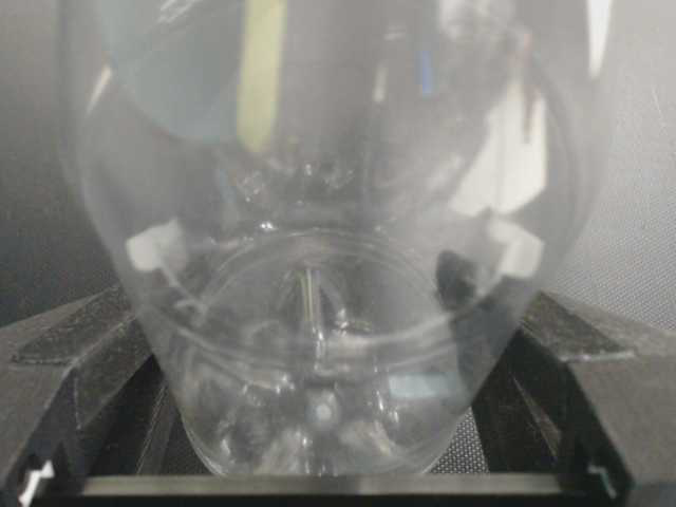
Is the gap between the camera and the point at (619, 352) smaller than 2 in? Yes or no?

No.

Give me the depth of the point at (548, 379). I need it in inches.

3.4

the camera and the point at (561, 381) less than 1 in apart? Yes or no?

No.

Could you check if the point at (568, 382) is closer to the camera than 2 in? Yes or no?

No.

the depth at the point at (618, 341) in inches?

3.4

how far away is the point at (595, 426) from the camera in this shot
I need it in inches.

2.9

